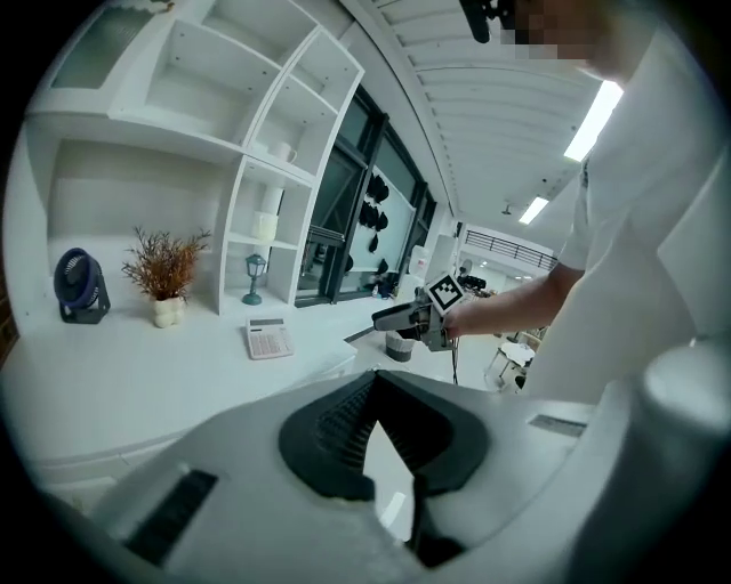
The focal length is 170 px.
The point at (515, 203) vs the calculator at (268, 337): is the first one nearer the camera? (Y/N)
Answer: N.
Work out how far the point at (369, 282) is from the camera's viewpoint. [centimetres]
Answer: Approx. 266.9 cm.
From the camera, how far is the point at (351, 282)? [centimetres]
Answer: Approx. 226.5 cm.
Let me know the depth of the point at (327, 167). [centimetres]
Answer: Approx. 133.6 cm.
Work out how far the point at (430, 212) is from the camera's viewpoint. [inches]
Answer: Approx. 143.9 in.
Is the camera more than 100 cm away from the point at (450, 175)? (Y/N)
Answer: Y.
